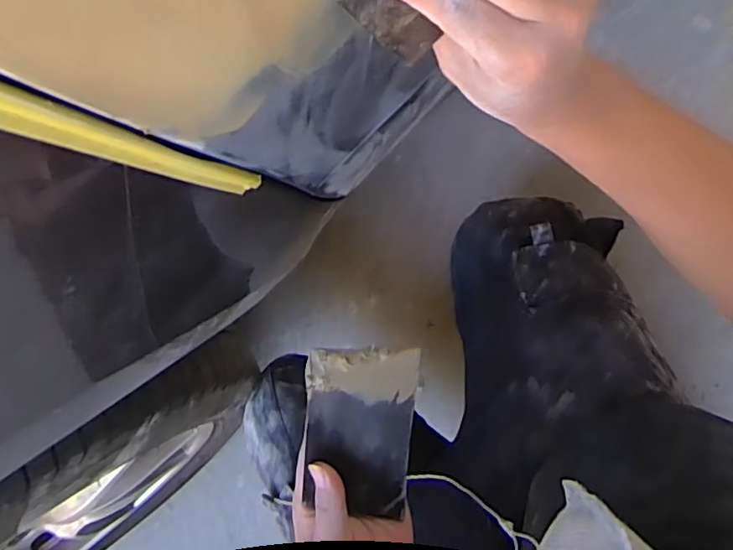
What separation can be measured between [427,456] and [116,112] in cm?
53.3

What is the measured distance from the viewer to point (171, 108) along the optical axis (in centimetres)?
26.6

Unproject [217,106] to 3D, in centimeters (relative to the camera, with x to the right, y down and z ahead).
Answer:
(-7.1, -8.1, 29.2)

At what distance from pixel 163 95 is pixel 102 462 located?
0.38m

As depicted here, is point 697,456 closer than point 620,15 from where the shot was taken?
Yes

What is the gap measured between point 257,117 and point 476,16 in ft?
0.41

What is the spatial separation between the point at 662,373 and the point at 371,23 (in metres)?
0.49

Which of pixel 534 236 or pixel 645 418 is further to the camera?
pixel 534 236

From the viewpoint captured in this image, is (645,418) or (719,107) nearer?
(645,418)

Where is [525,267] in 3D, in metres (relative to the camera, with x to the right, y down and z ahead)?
(0.173, -0.008, 0.662)

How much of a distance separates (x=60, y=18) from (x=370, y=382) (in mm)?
280

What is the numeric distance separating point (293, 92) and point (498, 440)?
17.27 inches

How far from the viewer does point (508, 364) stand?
25.48 inches

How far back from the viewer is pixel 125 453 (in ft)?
1.78

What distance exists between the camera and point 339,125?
0.42 metres

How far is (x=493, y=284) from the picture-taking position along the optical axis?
695mm

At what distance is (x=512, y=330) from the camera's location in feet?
2.16

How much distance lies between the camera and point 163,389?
565 mm

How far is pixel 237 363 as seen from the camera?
0.70 m

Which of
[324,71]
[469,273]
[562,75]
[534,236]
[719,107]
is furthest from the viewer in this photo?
[719,107]

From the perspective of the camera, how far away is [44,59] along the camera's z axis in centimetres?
19.6

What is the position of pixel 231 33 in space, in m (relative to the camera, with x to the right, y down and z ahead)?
(-0.057, -0.102, 0.257)

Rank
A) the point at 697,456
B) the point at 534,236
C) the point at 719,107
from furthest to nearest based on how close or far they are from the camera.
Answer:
the point at 719,107 → the point at 534,236 → the point at 697,456
